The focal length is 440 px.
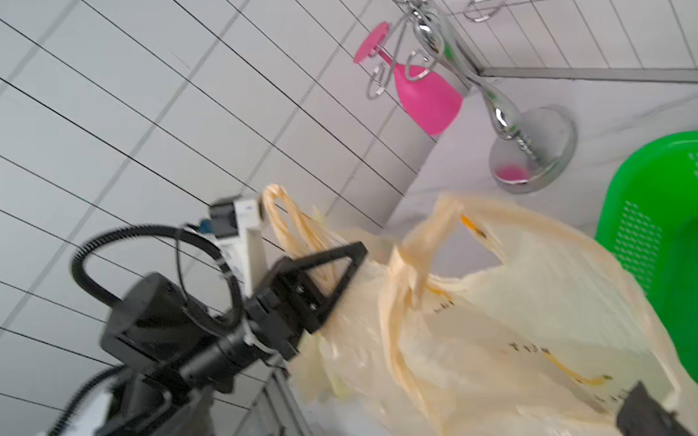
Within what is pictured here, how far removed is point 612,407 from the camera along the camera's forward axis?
20.9cm

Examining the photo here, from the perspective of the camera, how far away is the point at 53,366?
0.780m

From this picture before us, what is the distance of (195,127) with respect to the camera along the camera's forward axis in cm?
75.4

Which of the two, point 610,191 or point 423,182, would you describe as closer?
point 610,191

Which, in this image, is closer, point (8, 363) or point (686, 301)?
point (686, 301)

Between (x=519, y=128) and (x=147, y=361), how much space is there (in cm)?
53.7

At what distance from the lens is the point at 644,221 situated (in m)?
0.435

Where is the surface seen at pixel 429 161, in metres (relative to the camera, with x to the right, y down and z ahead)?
(0.171, -0.112, 0.900)

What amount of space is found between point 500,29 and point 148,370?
71.6 cm

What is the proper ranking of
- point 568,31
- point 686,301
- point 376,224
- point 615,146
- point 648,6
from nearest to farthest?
point 686,301 < point 648,6 < point 615,146 < point 568,31 < point 376,224

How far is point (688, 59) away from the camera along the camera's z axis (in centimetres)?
51.2

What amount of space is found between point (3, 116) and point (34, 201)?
11.6 cm

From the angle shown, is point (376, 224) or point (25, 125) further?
point (376, 224)

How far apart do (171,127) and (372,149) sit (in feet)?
1.179

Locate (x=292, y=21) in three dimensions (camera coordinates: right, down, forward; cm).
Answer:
(-9.5, -32.1, 75.9)

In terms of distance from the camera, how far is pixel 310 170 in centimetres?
85.3

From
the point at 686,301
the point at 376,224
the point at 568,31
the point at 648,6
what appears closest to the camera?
the point at 686,301

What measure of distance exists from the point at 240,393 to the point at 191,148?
464mm

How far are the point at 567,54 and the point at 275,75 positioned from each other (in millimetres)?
507

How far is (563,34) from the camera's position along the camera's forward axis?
2.124ft

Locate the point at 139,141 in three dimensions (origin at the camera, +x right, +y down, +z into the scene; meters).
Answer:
(-0.317, -0.115, 0.729)

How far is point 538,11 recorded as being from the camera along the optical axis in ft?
2.115

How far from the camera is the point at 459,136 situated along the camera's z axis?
862 millimetres
